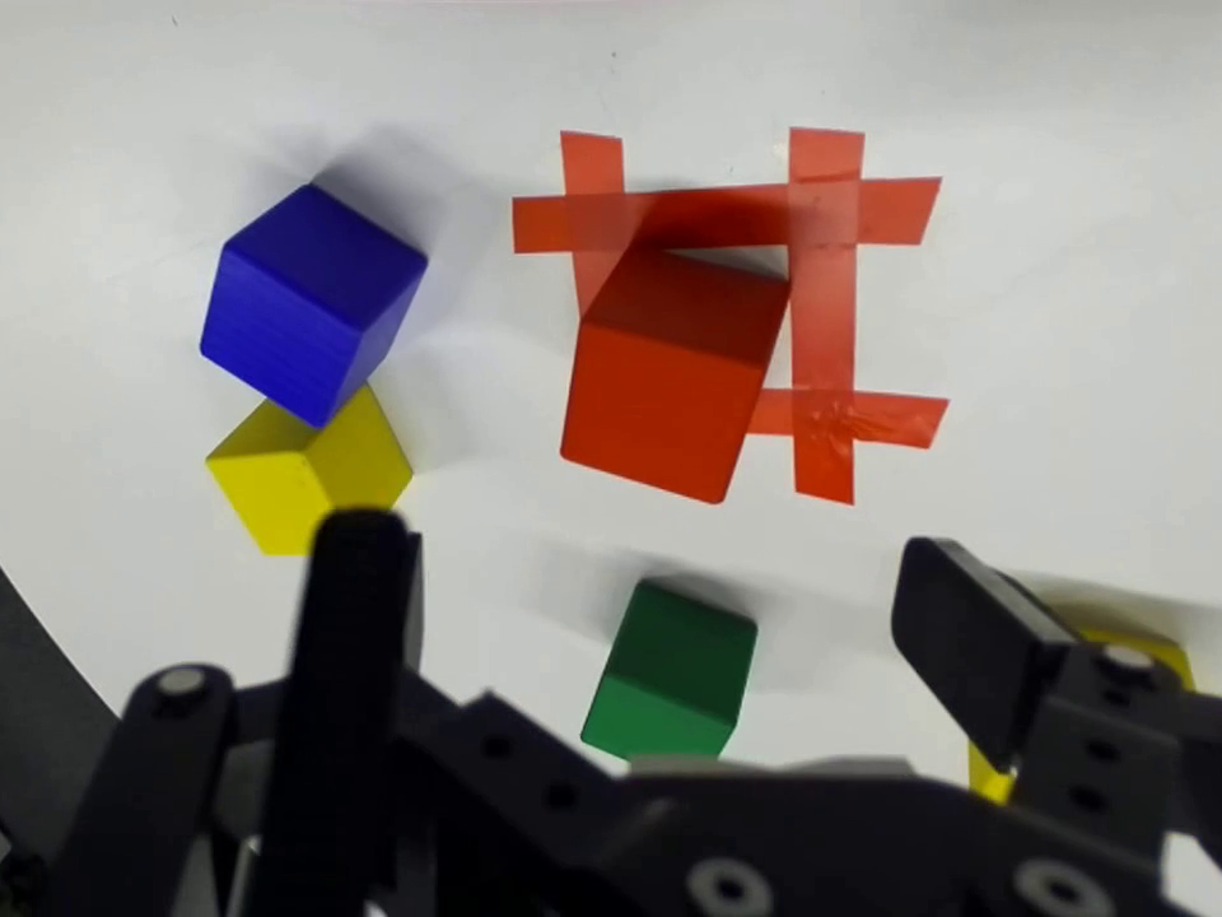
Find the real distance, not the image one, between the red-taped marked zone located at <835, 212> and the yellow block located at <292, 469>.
19.6 centimetres
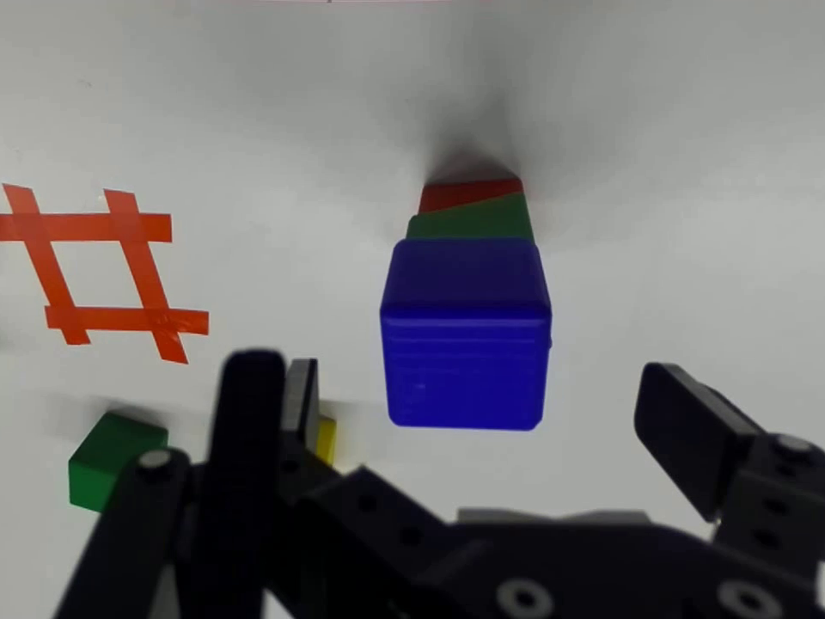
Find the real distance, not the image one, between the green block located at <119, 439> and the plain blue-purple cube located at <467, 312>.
34.0 centimetres
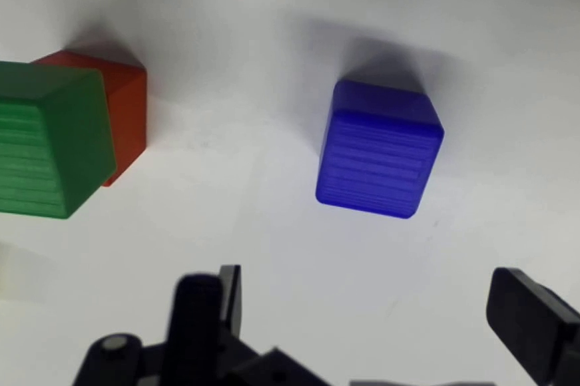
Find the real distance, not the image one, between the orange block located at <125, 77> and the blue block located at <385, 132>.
13.6 centimetres
